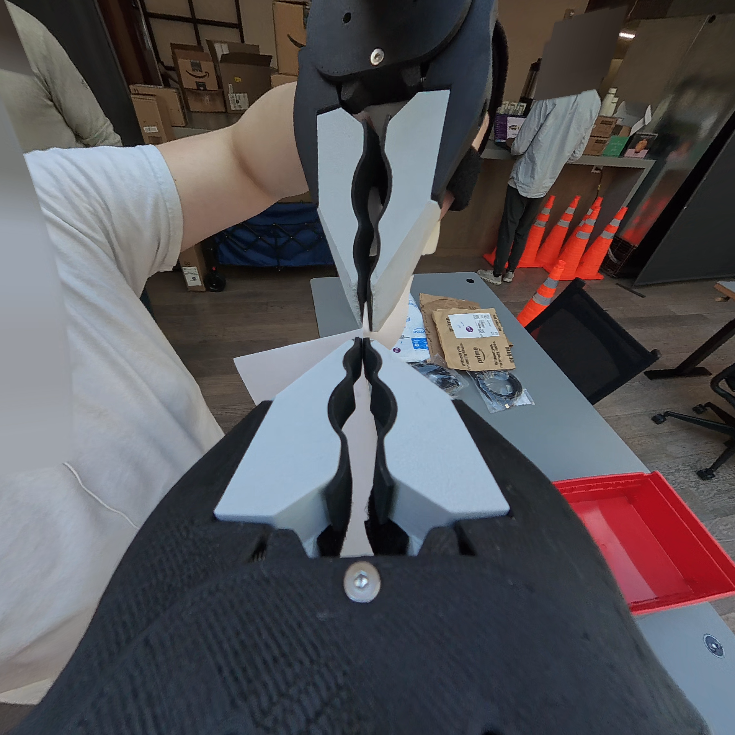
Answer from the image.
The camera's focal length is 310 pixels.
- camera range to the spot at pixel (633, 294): 10.6 feet
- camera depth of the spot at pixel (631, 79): 10.2 feet
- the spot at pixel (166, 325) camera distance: 7.4 feet
